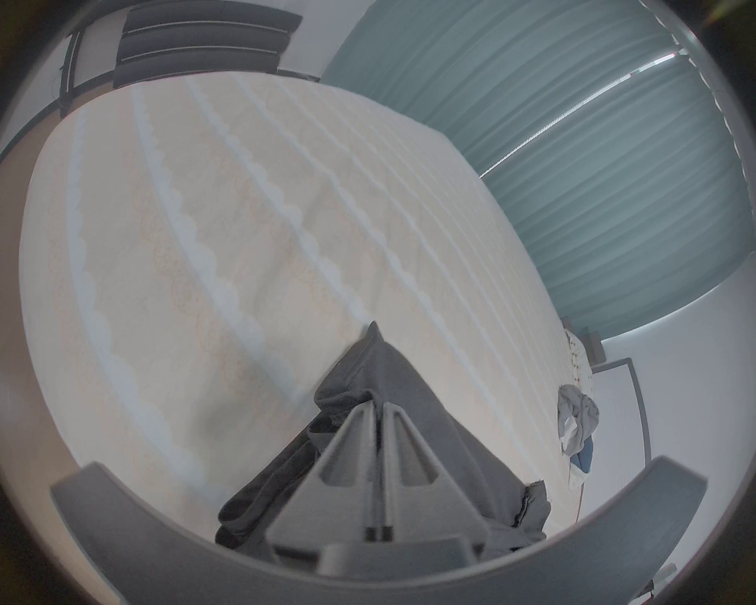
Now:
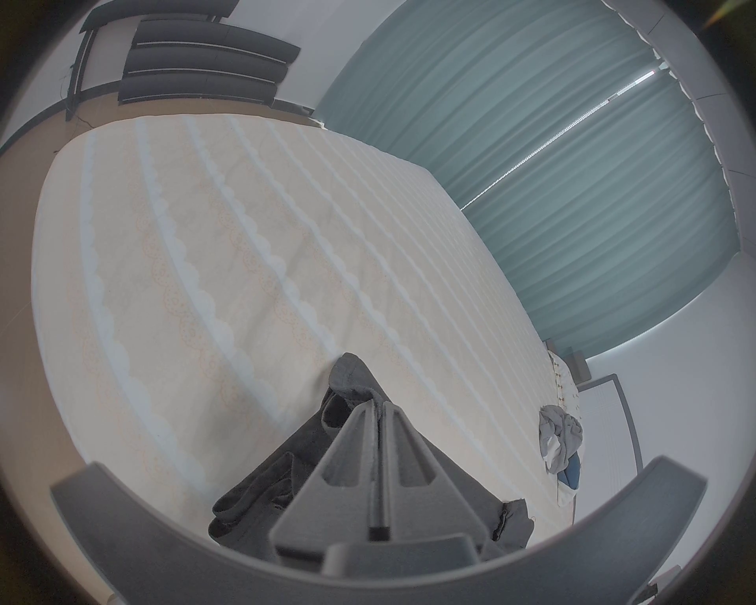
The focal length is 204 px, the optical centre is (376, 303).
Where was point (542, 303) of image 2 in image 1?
[562, 279]
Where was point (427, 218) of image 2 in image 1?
[449, 181]
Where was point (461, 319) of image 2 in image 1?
[489, 288]
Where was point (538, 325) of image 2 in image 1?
[555, 302]
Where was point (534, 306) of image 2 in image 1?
[552, 282]
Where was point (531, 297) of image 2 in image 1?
[550, 273]
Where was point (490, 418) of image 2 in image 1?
[518, 395]
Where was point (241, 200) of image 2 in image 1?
[248, 148]
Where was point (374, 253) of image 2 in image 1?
[400, 210]
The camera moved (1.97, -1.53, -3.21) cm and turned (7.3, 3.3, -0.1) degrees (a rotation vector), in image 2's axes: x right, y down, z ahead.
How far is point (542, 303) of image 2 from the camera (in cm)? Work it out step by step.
Same point in image 1: (562, 279)
Lens distortion: too large to triangulate
Estimated depth: about 134.9 cm
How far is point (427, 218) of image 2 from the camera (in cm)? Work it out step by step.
Same point in image 1: (449, 181)
Lens distortion: too large to triangulate
Estimated depth: about 56.3 cm
